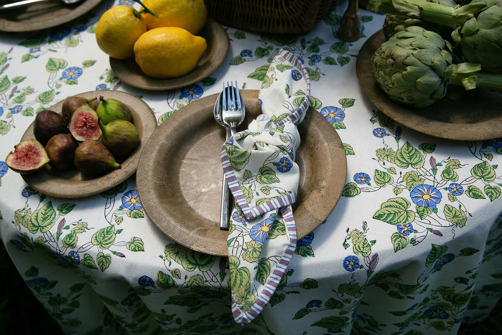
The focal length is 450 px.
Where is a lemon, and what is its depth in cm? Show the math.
Pixel: (168, 51)
Edge pixels: (134, 55), (205, 48)
Apparent size = √((205 − 134)² + (55 − 48)²) = 71 px
Real size ≈ 10.4 cm
Depth = focal length × real size ÷ apparent size = 450 × 10.4 ÷ 71 = 65.9 cm
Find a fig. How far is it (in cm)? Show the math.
Pixel: (94, 158)
Edge pixels: (75, 151), (120, 167)
Apparent size = √((120 − 75)² + (167 − 151)²) = 48 px
Real size ≈ 6.0 cm
Depth = focal length × real size ÷ apparent size = 450 × 6.0 ÷ 48 = 56.2 cm
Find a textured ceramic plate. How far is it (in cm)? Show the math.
Pixel: (201, 174)
Edge pixels: (136, 180), (345, 165)
Apparent size = √((345 − 136)² + (180 − 165)²) = 210 px
Real size ≈ 26.9 cm
Depth = focal length × real size ÷ apparent size = 450 × 26.9 ÷ 210 = 57.6 cm
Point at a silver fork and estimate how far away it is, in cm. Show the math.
Pixel: (231, 121)
Edge pixels: (224, 229), (231, 82)
Apparent size = √((231 − 224)² + (229 − 82)²) = 147 px
Real size ≈ 20.1 cm
Depth = focal length × real size ÷ apparent size = 450 × 20.1 ÷ 147 = 61.5 cm
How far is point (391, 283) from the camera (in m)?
0.568
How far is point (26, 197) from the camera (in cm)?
59.3
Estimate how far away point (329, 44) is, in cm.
76.3
